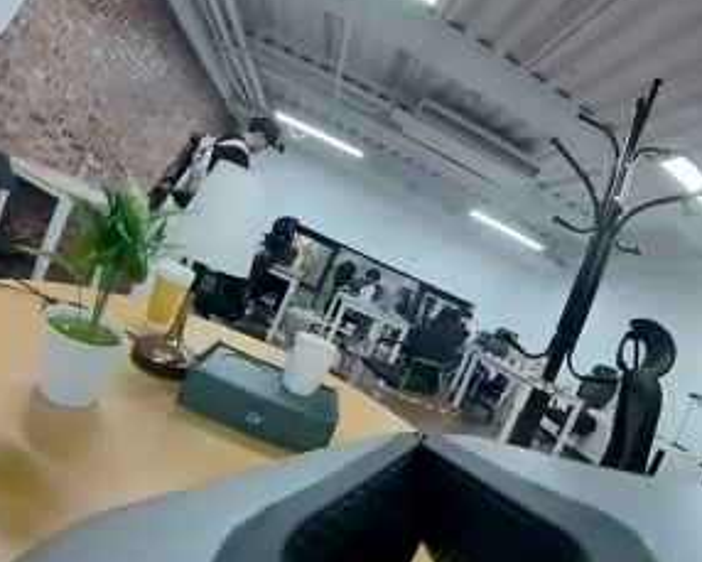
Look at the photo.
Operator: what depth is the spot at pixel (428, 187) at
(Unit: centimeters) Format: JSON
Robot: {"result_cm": 440.9}
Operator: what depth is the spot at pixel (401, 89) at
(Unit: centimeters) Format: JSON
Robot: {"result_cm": 343.9}
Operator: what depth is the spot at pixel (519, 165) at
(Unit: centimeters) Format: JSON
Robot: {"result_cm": 319.0}
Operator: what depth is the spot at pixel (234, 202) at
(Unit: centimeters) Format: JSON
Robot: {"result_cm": 61.0}
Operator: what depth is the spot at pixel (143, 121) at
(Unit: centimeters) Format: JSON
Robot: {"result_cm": 316.2}
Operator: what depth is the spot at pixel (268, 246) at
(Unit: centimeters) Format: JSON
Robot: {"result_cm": 270.1}
